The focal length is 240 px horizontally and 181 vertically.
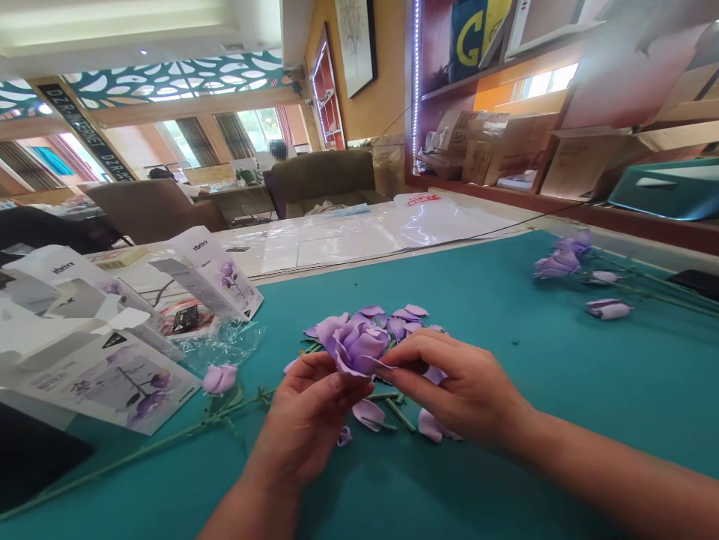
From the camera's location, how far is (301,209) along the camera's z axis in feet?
5.78

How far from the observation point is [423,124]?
4.160 ft

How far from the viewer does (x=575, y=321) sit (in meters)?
0.40

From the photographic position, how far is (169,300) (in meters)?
0.57

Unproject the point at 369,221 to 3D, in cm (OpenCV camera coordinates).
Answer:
(3.8, -27.4, 100.6)

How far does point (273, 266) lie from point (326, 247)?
206 millimetres

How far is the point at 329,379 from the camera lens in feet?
0.68

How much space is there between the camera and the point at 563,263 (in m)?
0.45

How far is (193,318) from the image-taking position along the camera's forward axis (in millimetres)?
473

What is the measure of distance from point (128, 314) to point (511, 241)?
0.84m

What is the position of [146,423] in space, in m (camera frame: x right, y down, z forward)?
(-0.265, 0.253, 0.275)

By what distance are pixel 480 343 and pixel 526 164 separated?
3.140 feet

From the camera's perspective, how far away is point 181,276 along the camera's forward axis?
36.7 cm

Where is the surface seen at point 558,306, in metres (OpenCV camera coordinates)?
(0.355, 0.086, 0.444)

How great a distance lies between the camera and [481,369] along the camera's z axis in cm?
16.1

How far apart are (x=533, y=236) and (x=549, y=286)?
28.7 centimetres
